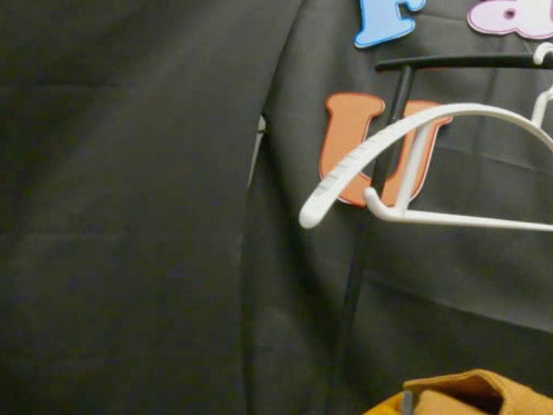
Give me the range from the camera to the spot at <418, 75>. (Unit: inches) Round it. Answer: 28 inches
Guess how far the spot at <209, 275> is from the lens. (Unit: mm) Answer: 902 millimetres
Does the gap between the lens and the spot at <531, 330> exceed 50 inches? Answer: no
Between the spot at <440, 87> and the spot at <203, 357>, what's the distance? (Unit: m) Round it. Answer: 0.96 metres
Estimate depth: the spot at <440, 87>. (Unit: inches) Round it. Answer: 27 inches
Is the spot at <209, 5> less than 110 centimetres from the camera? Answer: yes
